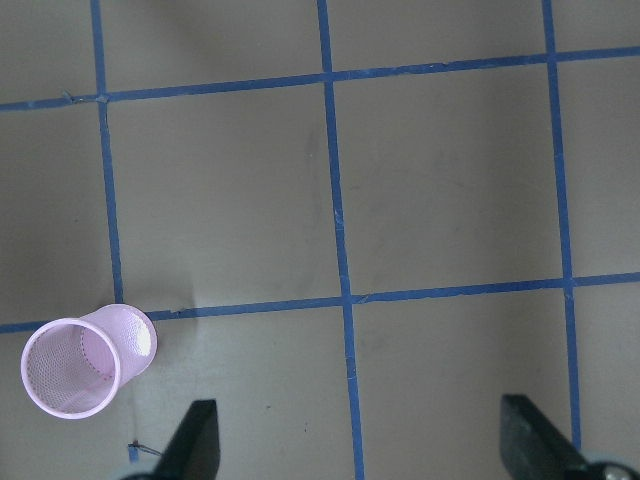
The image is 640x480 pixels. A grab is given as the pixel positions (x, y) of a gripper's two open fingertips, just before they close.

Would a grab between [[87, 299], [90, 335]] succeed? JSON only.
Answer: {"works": true}

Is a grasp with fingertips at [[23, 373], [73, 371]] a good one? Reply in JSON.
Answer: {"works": true}

